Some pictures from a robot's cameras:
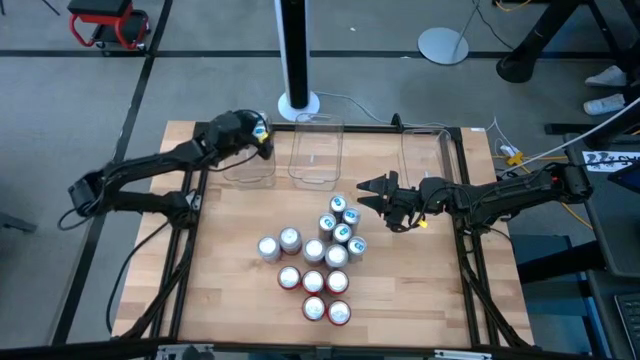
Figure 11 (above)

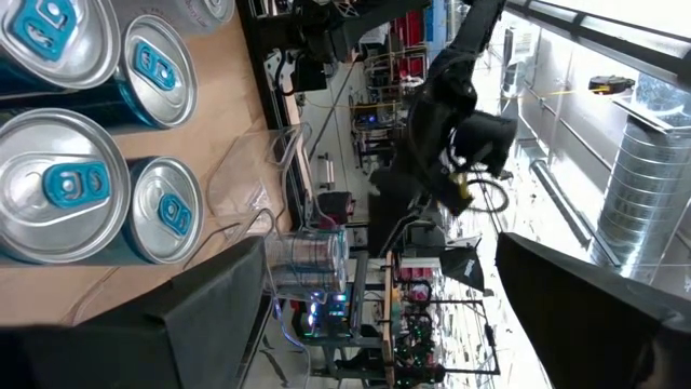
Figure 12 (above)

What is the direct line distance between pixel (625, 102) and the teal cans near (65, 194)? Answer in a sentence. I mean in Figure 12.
Taking depth into account, pixel (625, 102) and the teal cans near (65, 194) are 2.821 metres apart.
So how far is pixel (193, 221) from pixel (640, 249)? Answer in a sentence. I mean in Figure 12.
The straight-line distance between pixel (193, 221) and pixel (640, 249) is 3.057 metres.
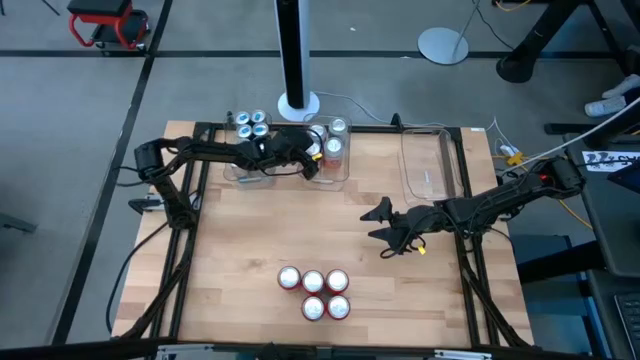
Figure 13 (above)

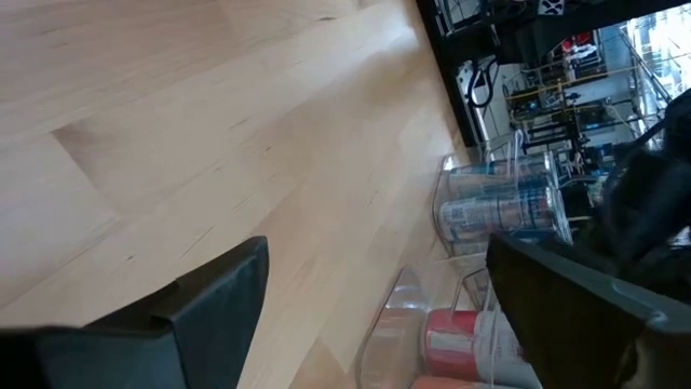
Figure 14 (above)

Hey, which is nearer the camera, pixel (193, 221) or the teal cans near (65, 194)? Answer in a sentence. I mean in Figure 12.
Looking at pixel (193, 221) and the teal cans near (65, 194), the camera sits closer to the teal cans near (65, 194).
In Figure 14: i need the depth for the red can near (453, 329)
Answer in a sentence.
The camera sees the red can near (453, 329) at a depth of 0.348 metres.
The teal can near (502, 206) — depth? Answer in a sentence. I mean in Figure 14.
Looking through the camera, the teal can near (502, 206) is about 0.427 metres away.
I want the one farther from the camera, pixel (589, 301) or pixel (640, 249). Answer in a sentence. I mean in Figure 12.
Of pixel (589, 301) and pixel (640, 249), the one with the larger depth is pixel (640, 249).
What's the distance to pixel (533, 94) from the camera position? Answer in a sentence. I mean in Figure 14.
In camera coordinates, pixel (533, 94) has a depth of 3.544 metres.
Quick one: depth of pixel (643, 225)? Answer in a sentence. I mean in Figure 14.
The camera sees pixel (643, 225) at a depth of 0.291 metres.
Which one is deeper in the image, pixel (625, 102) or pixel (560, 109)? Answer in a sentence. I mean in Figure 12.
From the camera's viewpoint, the farther of pixel (560, 109) and pixel (625, 102) is pixel (560, 109).
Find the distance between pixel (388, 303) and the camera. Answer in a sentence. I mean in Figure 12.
From the lens, pixel (388, 303) is about 3.118 metres away.
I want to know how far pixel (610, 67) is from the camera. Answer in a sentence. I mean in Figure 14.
The distance from the camera to pixel (610, 67) is 3.255 metres.
